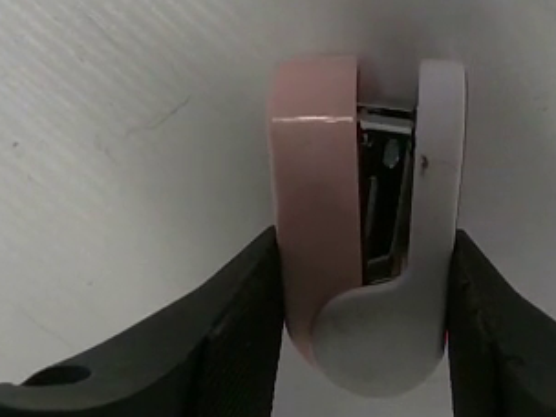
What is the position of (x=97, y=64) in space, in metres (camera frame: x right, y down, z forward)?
(-0.035, -0.028, 0.146)

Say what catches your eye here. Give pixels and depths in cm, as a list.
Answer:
- small pink-and-white clip [363, 191]: 13.1 cm

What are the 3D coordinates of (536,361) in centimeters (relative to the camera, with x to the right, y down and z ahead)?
(2.9, 1.7, 7.9)

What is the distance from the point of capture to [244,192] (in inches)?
6.11

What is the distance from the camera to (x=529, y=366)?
77 mm

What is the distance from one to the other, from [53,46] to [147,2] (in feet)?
0.069

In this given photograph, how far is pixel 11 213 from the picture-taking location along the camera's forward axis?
165 mm

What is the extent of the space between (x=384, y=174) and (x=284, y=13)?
3.6 cm

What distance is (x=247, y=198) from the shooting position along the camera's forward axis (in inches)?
6.12

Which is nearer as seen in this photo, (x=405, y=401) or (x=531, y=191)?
(x=531, y=191)

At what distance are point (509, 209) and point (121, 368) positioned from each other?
94 mm

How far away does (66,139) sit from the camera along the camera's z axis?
15.5cm

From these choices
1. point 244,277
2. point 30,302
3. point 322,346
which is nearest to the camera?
point 244,277

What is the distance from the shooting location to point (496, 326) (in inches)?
3.59

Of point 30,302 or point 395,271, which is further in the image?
point 30,302

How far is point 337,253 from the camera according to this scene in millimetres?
134

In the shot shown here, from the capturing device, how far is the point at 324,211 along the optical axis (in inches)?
5.18

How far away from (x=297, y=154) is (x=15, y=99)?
61mm
